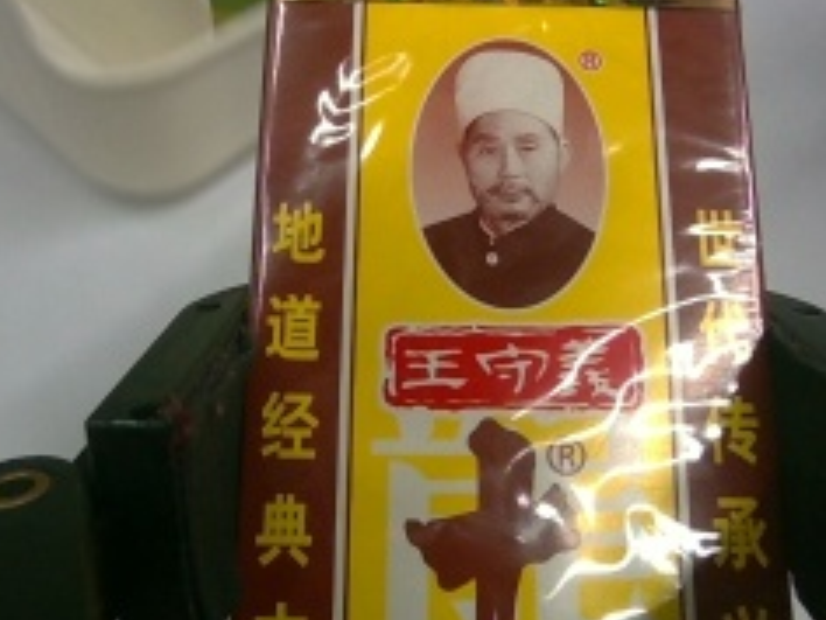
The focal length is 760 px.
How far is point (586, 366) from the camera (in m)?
0.076
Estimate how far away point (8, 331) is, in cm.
17.9
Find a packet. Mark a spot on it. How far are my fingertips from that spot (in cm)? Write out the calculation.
Where the fingertips would meet: pixel (491, 366), depth: about 11.4 cm
Packet: pixel (512, 541), depth: about 7.2 cm
Forward = object depth - fingertip depth = 7.2 - 11.4 = -4.2 cm
Right of the fingertips: about -0.2 cm
Down from the fingertips: about 1.4 cm
Distance = sqrt(forward^2 + right^2 + down^2) = sqrt((-4.2)^2 + (-0.2)^2 + 1.4^2) = 4.4 cm
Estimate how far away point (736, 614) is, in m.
0.072
